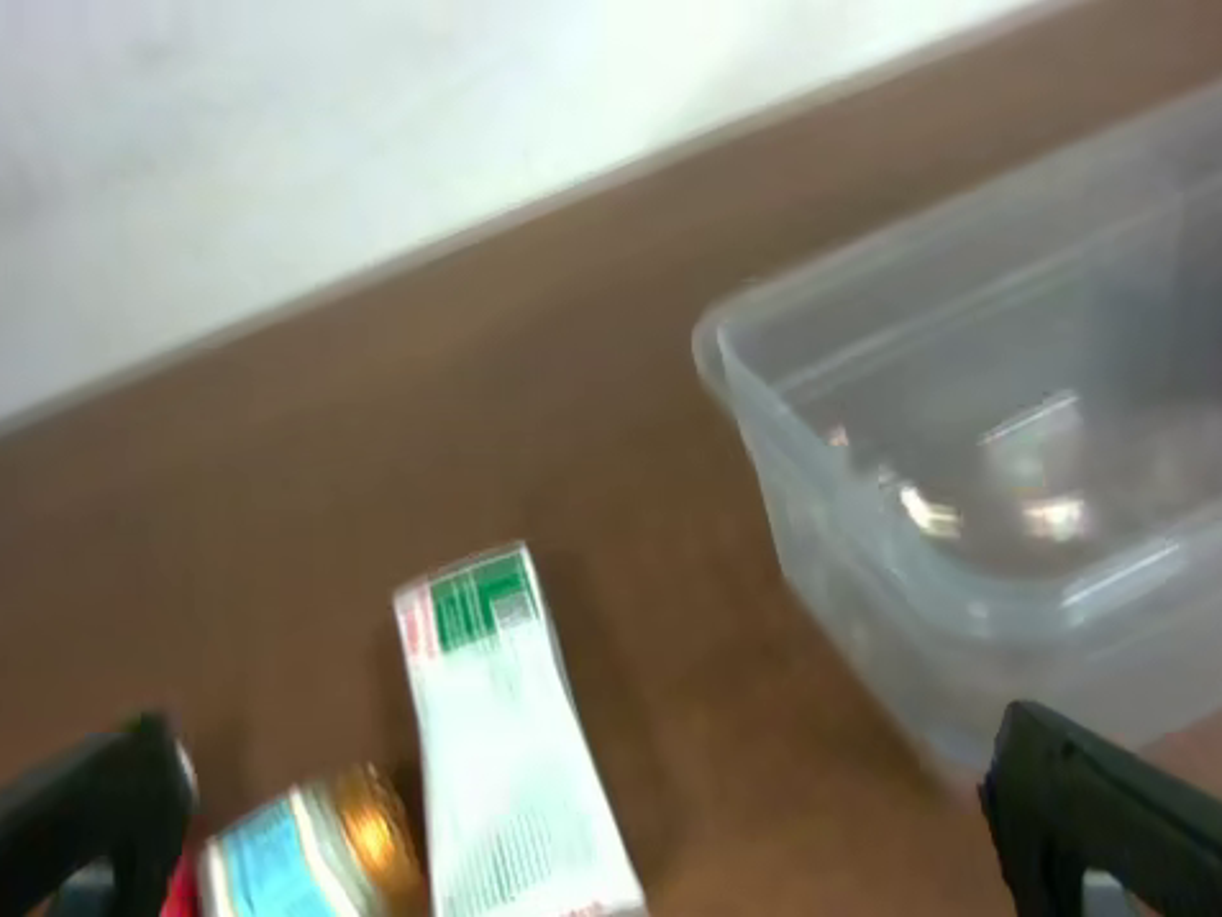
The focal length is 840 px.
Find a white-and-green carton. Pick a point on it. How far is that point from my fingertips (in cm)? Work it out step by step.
Where the fingertips would meet: pixel (588, 752), depth ≈ 9.5 cm
White-and-green carton: pixel (531, 861), depth ≈ 20.8 cm
Forward = object depth - fingertip depth = 20.8 - 9.5 = 11.3 cm
Right of the fingertips ≈ -1.5 cm
Down from the fingertips ≈ 6.8 cm
Distance = √(forward² + right² + down²) = √(11.3² + (-1.5)² + 6.8²) = 13.3 cm
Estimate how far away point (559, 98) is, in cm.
56.3
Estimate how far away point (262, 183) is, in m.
0.536
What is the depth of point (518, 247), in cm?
54.5
